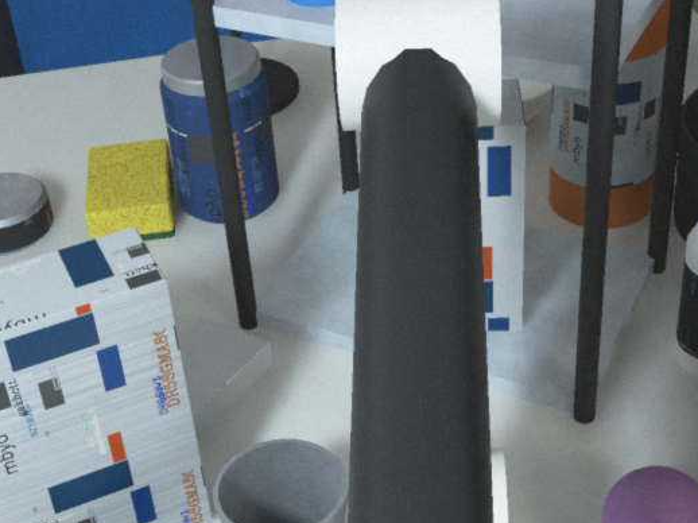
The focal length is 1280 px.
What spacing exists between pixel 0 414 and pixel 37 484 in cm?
6.1

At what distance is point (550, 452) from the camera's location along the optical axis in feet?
2.829

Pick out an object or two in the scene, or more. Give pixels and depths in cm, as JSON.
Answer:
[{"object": "can", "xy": [0, 213], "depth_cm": 107.5}, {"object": "sponge", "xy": [131, 190], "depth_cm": 109.0}, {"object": "ball", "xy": [658, 522], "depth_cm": 73.3}, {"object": "box", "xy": [41, 415], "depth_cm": 72.4}]

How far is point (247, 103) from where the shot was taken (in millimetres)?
1038

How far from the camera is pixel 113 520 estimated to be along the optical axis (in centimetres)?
79.2

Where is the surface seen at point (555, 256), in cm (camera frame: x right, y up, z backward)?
(16.4, 0.4, -101.1)

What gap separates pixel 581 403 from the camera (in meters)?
0.871

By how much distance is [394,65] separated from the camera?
1.932 feet

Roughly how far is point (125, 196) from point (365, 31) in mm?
531

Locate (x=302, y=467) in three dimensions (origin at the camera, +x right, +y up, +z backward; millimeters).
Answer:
(-28, -122, -759)

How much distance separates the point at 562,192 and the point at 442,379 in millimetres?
602

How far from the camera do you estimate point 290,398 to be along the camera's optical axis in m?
0.922

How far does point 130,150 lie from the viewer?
1143 mm

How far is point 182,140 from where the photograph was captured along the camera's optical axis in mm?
1056
